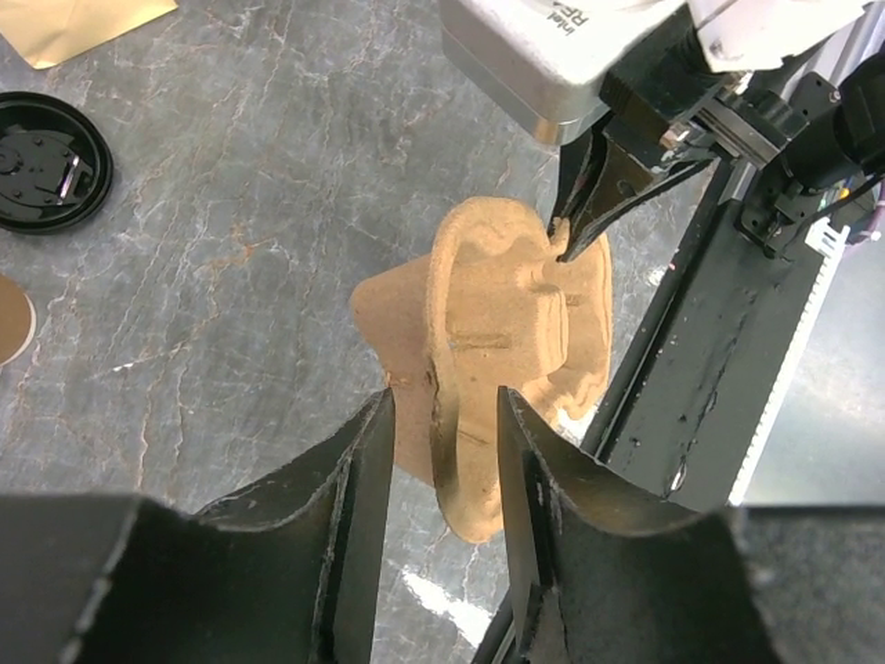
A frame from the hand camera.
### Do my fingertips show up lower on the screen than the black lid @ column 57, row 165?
yes

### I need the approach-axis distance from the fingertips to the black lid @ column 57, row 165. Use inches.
9.2 inches

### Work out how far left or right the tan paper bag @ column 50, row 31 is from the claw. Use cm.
left: 26.1 centimeters

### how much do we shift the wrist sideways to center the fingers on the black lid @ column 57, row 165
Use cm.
left: 25.9 centimeters

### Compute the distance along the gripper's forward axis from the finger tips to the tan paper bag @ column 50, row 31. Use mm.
299 millimeters

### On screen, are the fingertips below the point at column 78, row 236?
yes

